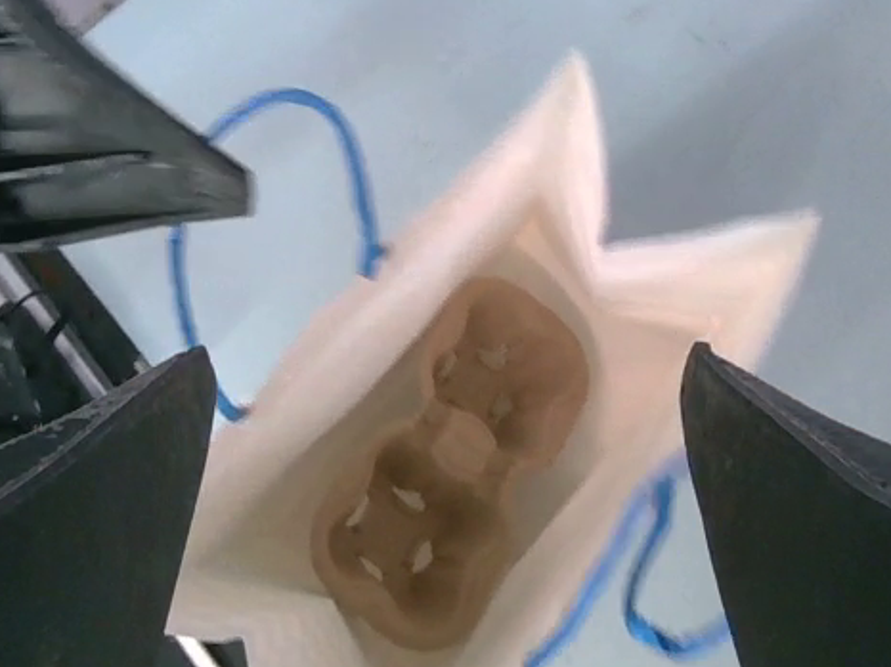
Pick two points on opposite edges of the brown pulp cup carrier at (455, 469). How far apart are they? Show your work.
Actual span ≈ 21.5 cm
Edge pixels: (365, 621), (550, 311)
Apparent span = √((550 - 365)² + (621 - 311)²) = 361 px
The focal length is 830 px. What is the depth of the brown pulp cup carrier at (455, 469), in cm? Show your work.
Distance = focal length · actual span / apparent span = 830 · 21.5 / 361 = 49.4 cm
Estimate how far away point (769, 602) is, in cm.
10.9
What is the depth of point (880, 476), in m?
0.09
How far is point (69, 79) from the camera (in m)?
0.24
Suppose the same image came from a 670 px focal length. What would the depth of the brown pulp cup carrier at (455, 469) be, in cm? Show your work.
Distance = focal length · actual span / apparent span = 670 · 21.5 / 361 = 39.9 cm
